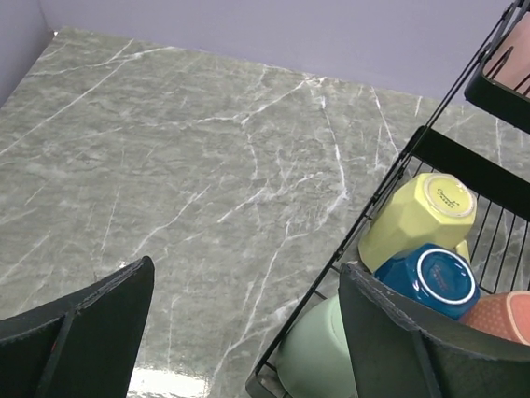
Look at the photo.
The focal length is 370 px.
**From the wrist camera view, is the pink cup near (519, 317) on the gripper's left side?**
no

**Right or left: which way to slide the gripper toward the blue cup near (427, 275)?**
right

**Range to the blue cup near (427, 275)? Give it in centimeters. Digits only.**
27.9

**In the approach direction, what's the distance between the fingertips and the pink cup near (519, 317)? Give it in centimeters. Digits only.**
4.5

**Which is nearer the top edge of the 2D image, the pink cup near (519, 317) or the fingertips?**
the fingertips

